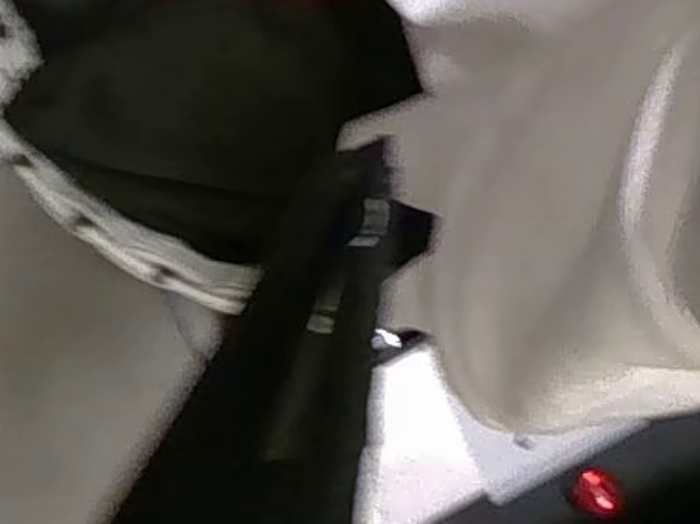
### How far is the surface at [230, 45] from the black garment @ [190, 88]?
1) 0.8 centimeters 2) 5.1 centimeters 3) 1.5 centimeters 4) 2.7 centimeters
4) 2.7 centimeters

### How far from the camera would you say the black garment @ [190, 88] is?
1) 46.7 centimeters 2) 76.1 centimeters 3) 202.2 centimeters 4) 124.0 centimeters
1) 46.7 centimeters

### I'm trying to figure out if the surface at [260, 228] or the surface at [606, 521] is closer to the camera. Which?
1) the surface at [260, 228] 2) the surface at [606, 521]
1) the surface at [260, 228]

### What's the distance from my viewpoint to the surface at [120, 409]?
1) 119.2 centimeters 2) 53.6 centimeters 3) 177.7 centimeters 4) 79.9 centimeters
4) 79.9 centimeters

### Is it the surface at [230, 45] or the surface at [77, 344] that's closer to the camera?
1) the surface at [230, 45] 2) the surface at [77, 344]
1) the surface at [230, 45]

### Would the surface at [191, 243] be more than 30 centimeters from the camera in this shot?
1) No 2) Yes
2) Yes

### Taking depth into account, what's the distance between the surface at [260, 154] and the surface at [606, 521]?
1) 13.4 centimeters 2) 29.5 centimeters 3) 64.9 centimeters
2) 29.5 centimeters

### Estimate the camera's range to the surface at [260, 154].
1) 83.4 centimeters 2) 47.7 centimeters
2) 47.7 centimeters

